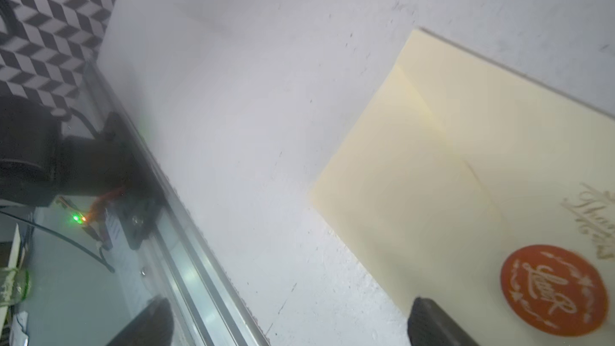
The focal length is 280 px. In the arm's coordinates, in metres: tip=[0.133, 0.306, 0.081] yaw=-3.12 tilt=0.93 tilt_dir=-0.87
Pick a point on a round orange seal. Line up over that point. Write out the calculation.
Round orange seal: at (555, 292)
Where the gripper would land: (364, 275)
Offset right in the image: about 0.073 m
Offset up in the image: about 0.003 m
Image right, in the arm's axes = (cos(yaw), sin(yaw)) = (cos(-3.12), sin(-3.12)) = (-1.000, -0.022)
Image up, in the arm's axes = (-sin(yaw), cos(yaw)) = (0.022, -1.000)
Move = offset right * image right + offset up * image up = 0.073 * (-1.000, -0.022) + 0.003 * (0.022, -1.000) = (-0.073, -0.005) m
New position = tip + move = (0.133, 0.306) + (-0.073, -0.005) = (0.060, 0.301) m
Distance to move = sqrt((-0.073)^2 + (-0.005)^2) = 0.073 m
Lined up to begin with (within 0.02 m)? 0.073 >= 0.02, so no
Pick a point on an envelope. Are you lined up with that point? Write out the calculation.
Envelope: at (475, 167)
Where the gripper would land: (364, 275)
Offset right in the image: about 0.053 m
Offset up in the image: about 0.048 m
Image right, in the arm's axes = (cos(yaw), sin(yaw)) = (cos(-3.12), sin(-3.12)) = (-1.000, -0.022)
Image up, in the arm's axes = (-sin(yaw), cos(yaw)) = (0.022, -1.000)
Move = offset right * image right + offset up * image up = 0.053 * (-1.000, -0.022) + 0.048 * (0.022, -1.000) = (-0.052, -0.049) m
New position = tip + move = (0.133, 0.306) + (-0.052, -0.049) = (0.081, 0.257) m
Distance to move = sqrt((-0.052)^2 + (-0.049)^2) = 0.071 m
Lined up (within 0.02 m)? 0.071 >= 0.02, so no
